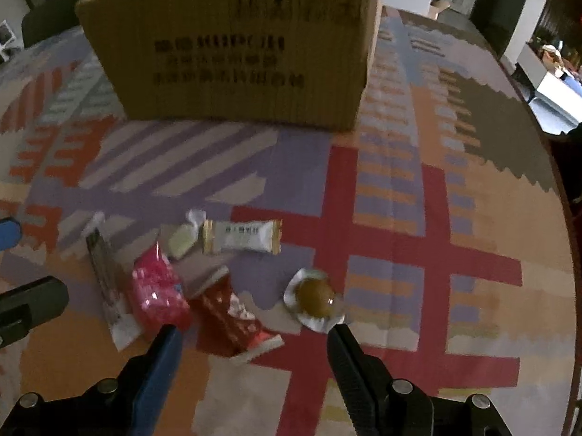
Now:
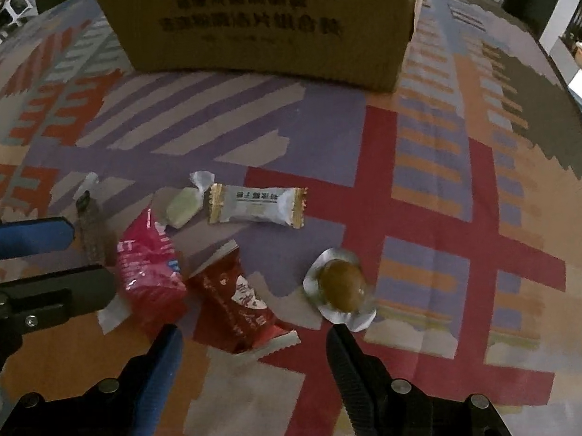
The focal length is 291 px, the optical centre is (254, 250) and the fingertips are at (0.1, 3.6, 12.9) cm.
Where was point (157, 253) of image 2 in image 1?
[165, 279]
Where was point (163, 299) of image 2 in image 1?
[172, 317]
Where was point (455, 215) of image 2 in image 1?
[409, 232]
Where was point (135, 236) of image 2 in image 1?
[146, 266]
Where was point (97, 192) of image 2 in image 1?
[104, 229]
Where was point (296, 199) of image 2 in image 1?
[273, 230]
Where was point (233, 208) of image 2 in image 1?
[223, 240]
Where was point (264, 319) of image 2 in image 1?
[254, 327]
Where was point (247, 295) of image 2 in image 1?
[239, 309]
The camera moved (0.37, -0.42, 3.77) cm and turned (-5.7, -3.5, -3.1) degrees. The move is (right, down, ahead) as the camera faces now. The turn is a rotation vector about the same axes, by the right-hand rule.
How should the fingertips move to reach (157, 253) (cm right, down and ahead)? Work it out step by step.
Match in image 1: (165, 279)
Lens distortion: small
With the camera's turn undone = (165, 279) rotated by (5.7, 3.5, 3.1) degrees = (184, 245)
Shift in x = 184 - 157 = 27 px
Pixels from centre = 184 - 254 = -70 px
Depth = (focal length · move right - pixels from centre · move ahead) / shift = (291 · 0.37 - (-70) · 3.77) / 27 = (107.67 - (-263.9)) / 27 = 371.57 / 27 = 13.8 cm
Right of the camera ≈ -4.8 cm
Down from the camera ≈ 0.1 cm
Offset = (right, down, depth) - fingertips = (-4.8, 0.1, 13.8) - (0.1, 3.6, 12.9) = (-4.9, -3.5, 0.9) cm
Between the fingers? no
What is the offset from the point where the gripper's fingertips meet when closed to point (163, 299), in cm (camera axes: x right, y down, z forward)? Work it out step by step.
Match in image 1: (172, 317)
Lens distortion: small
With the camera's turn undone = (172, 317) rotated by (5.7, 3.5, 3.1) degrees = (189, 282)
Shift in x = 189 - 163 = 26 px
Pixels from centre = 189 - 254 = -65 px
Depth = (focal length · move right - pixels from centre · move ahead) / shift = (291 · 0.37 - (-65) · 3.77) / 26 = (107.67 - (-245.05)) / 26 = 352.72 / 26 = 13.6 cm
Right of the camera ≈ -4.4 cm
Down from the camera ≈ 2.4 cm
Offset = (right, down, depth) - fingertips = (-4.4, 2.4, 13.6) - (0.1, 3.6, 12.9) = (-4.5, -1.2, 0.7) cm
Between the fingers? maybe
